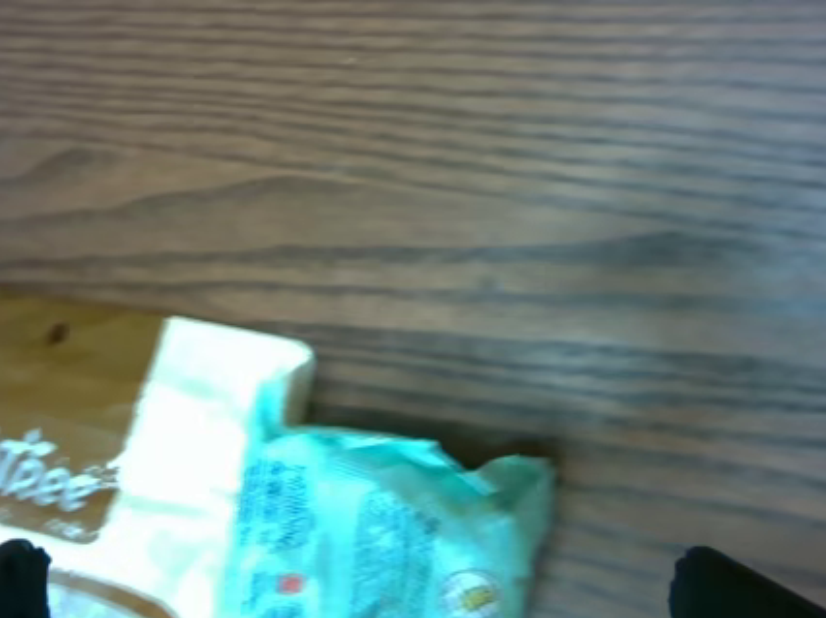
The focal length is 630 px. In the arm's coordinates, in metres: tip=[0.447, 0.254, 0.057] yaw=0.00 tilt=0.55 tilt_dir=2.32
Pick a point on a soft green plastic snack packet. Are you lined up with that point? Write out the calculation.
Soft green plastic snack packet: at (386, 541)
Going straight down, the gripper lands at: (438, 515)
Offset right in the image ≈ -0.012 m
Offset up in the image ≈ -0.008 m
Image right, in the arm's axes = (cos(yaw), sin(yaw)) = (cos(0.00), sin(0.00)) = (1.000, 0.000)
Image up, in the arm's axes = (-sin(yaw), cos(yaw)) = (0.000, 1.000)
Move = offset right * image right + offset up * image up = -0.012 * (1.000, 0.000) + (-0.008) * (0.000, 1.000) = (-0.012, -0.008) m
Goal = tip + move = (0.447, 0.254) + (-0.012, -0.008) = (0.435, 0.246) m
Distance to move = sqrt((-0.012)^2 + (-0.008)^2) = 0.014 m
Lined up (within 0.02 m)? 0.014 < 0.02, so yes
